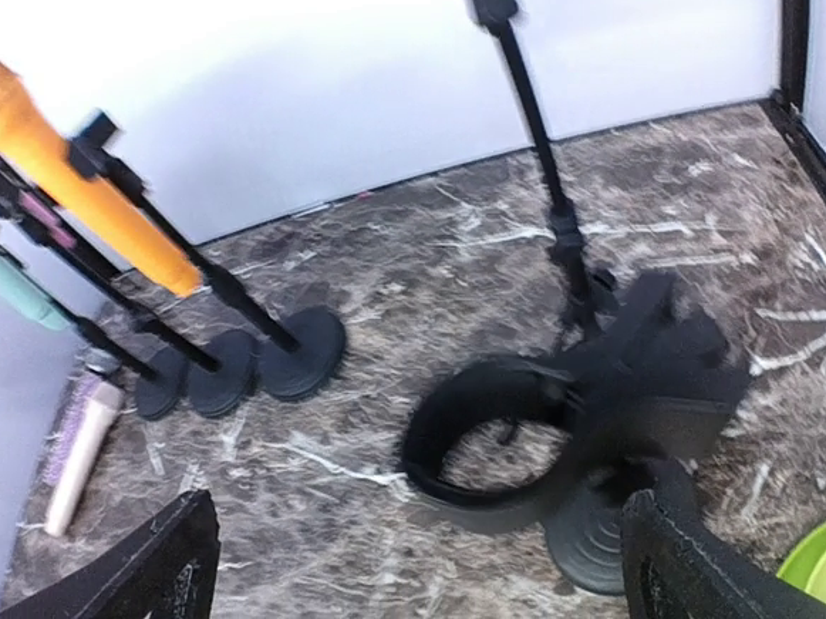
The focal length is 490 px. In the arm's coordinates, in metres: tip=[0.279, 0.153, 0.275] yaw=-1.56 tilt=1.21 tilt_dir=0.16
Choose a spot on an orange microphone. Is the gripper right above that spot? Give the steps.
Orange microphone: pixel (12, 127)
Spot straight below the gripper: (567, 592)
Error right in the picture ≈ -0.218 m
Error up in the picture ≈ 0.184 m
Picture right, in the arm's axes = (cos(yaw), sin(yaw)) = (cos(-1.56), sin(-1.56)) = (0.011, -1.000)
Picture up, in the arm's axes = (-sin(yaw), cos(yaw)) = (1.000, 0.011)
Move = error right * picture right + error up * picture up = -0.218 * (0.011, -1.000) + 0.184 * (1.000, 0.011) = (0.182, 0.220) m
Goal = tip + move = (0.279, 0.153) + (0.182, 0.220) = (0.461, 0.373) m
Distance to move = sqrt(0.182^2 + 0.220^2) = 0.286 m
Lined up (within 0.02 m)? 0.286 >= 0.02, so no
